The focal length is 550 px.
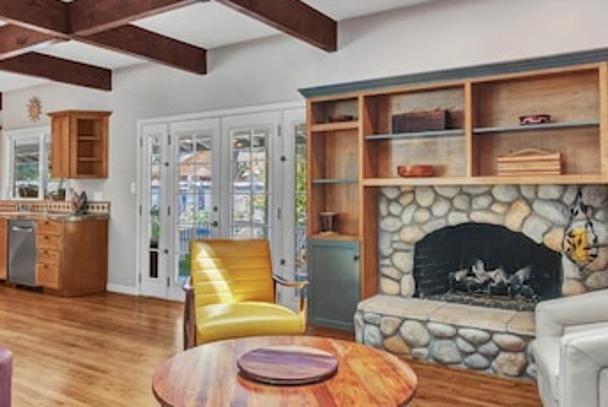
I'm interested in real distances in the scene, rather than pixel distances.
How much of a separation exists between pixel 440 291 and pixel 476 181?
1.07 meters

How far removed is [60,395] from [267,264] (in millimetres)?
1557

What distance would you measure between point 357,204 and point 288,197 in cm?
81

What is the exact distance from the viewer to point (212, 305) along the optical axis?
3.60m

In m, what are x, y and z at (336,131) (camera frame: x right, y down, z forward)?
(0.28, -0.63, 4.84)

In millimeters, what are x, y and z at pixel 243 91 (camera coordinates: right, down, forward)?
(-618, -1124, 5437)

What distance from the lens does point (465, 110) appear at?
13.1 ft

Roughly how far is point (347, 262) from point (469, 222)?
101cm

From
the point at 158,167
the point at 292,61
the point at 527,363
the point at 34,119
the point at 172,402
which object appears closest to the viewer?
the point at 172,402

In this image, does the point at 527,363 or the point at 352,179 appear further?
the point at 352,179

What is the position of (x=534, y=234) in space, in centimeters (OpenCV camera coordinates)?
(160, 21, 386)

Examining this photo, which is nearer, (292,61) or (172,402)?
(172,402)

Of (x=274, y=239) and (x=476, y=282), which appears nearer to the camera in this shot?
(x=476, y=282)

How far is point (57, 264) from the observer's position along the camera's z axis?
6.18m

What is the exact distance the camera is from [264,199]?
5.39 m

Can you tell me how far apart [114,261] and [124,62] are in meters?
2.35

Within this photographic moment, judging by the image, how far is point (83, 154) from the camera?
6685 mm

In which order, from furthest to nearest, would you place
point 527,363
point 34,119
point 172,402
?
point 34,119
point 527,363
point 172,402

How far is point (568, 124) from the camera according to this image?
3642mm

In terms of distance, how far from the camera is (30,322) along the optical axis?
4.90 meters

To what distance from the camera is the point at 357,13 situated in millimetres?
4521

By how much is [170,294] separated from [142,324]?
1170 millimetres

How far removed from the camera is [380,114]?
4.58 metres
